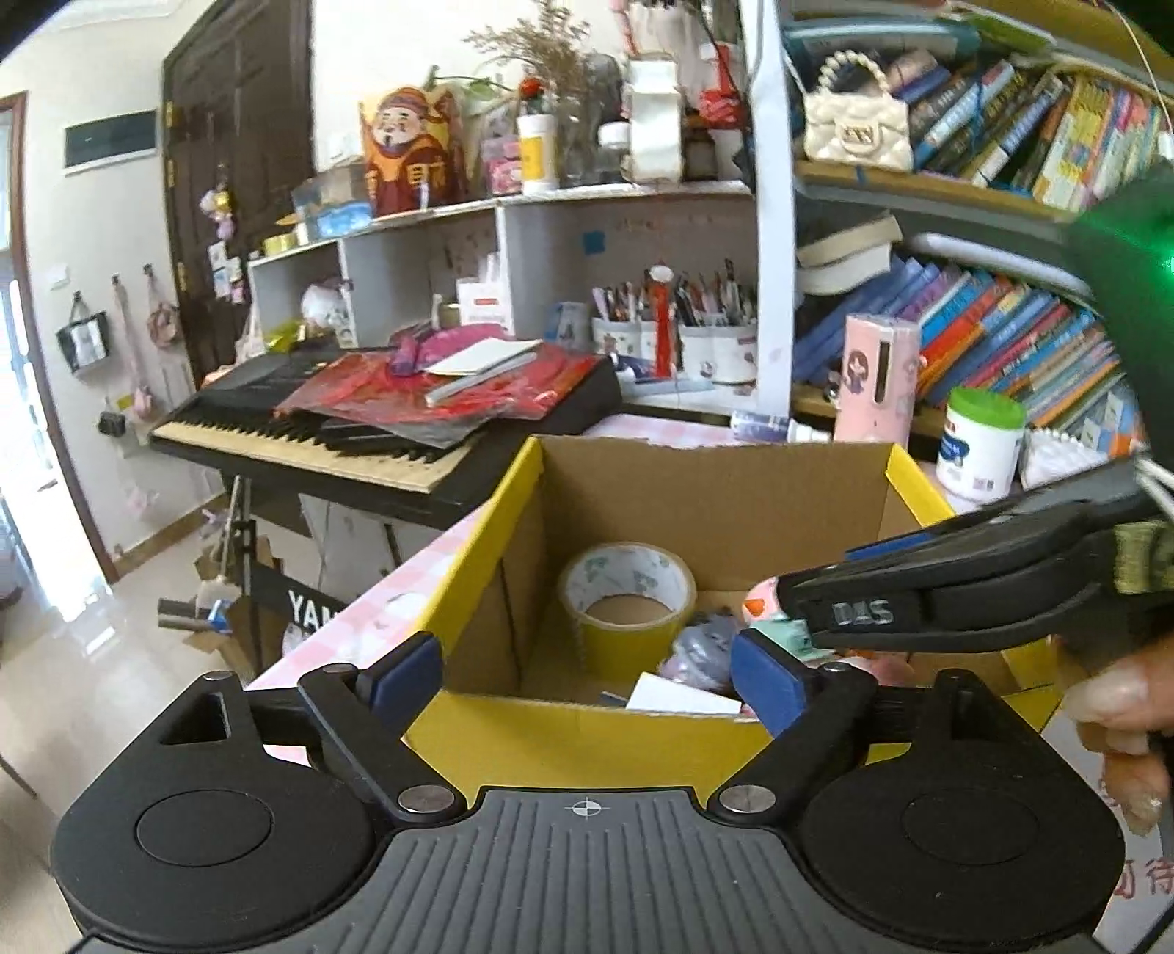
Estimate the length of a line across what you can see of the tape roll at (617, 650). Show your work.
Actual size ≈ 7.9 cm
Opposite edges: (574, 628), (695, 585)
Size in the image = √((695 - 574)² + (628 - 585)²) = 128 px
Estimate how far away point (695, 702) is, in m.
0.242
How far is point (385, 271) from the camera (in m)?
1.044
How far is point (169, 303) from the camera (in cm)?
177.9
